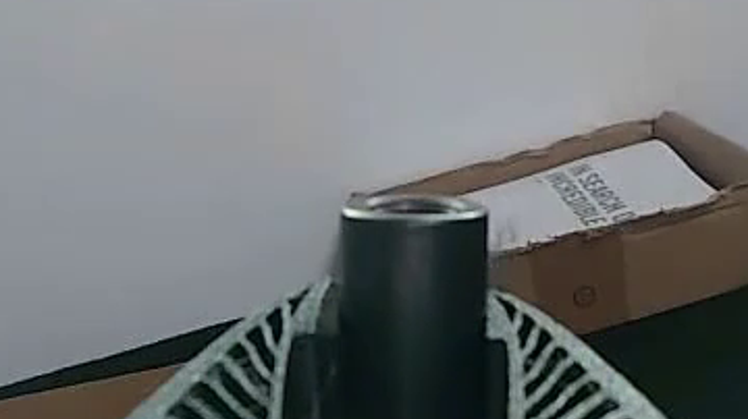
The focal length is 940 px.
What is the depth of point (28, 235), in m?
0.472
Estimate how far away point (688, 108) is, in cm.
53.9
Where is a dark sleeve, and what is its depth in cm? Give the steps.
Pixel: (410, 343)
Edges: (337, 350), (485, 350)
Size in the image = 485 − 337 = 148 px
Real size ≈ 2.0 cm
Distance = focal length × real size / size in the image = 940 × 2.0 / 148 = 12.7 cm
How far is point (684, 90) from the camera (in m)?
0.534
